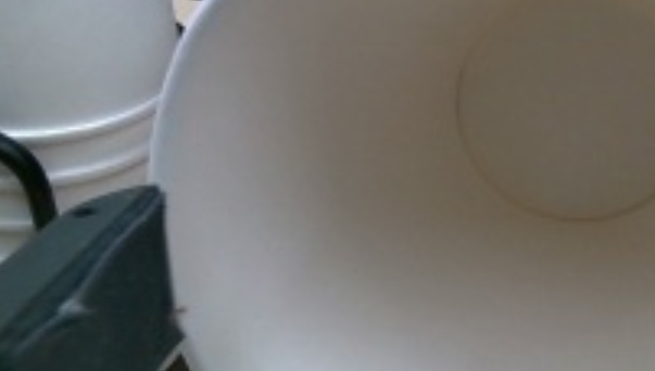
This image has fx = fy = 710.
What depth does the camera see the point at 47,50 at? ~18.4 centimeters.
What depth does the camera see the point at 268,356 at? ~10.8 centimeters.
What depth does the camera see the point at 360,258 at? ~11.7 centimeters.
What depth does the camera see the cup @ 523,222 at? ~13.7 centimeters.
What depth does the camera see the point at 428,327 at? ~11.4 centimeters.
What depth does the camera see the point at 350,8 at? ~9.4 centimeters.
